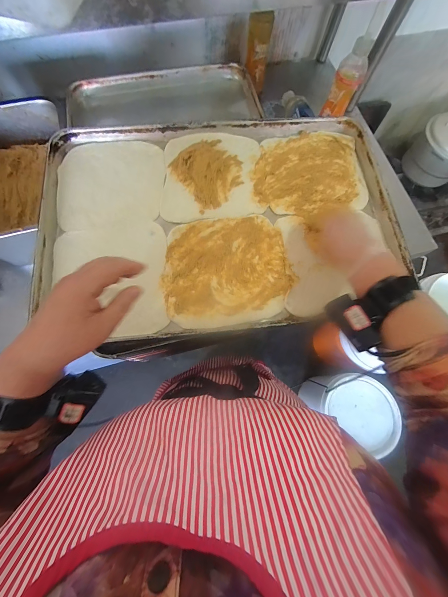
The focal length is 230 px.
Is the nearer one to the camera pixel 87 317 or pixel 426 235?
pixel 87 317

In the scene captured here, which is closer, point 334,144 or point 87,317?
point 87,317

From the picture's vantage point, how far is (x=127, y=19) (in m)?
0.45

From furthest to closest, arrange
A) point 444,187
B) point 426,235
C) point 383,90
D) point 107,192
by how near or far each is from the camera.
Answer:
point 444,187 > point 383,90 > point 426,235 > point 107,192

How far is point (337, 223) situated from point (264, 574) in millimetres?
356

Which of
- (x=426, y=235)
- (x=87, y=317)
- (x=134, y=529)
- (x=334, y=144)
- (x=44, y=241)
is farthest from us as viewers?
(x=426, y=235)

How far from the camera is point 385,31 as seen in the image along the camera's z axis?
0.59 meters

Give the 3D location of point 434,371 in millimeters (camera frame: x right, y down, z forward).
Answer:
(206, 71, 228)

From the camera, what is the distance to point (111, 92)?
52.9cm

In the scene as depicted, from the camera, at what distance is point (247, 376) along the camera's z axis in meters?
0.33

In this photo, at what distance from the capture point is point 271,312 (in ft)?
1.24

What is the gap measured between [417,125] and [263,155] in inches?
55.20

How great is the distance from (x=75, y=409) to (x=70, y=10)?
602mm

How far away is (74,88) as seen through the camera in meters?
0.51

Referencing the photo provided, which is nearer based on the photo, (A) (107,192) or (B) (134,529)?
(B) (134,529)

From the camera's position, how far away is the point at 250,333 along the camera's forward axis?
138.6 centimetres

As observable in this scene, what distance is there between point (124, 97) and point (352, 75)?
0.56 meters

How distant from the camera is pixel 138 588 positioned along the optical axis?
132 mm

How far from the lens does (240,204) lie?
42.7cm

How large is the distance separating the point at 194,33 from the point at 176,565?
1140mm

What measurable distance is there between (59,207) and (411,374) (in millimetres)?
572

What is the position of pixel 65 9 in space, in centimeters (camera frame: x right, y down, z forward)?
(-25.0, -45.7, 36.8)

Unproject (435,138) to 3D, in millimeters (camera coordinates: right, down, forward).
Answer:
(943, -715, 1040)
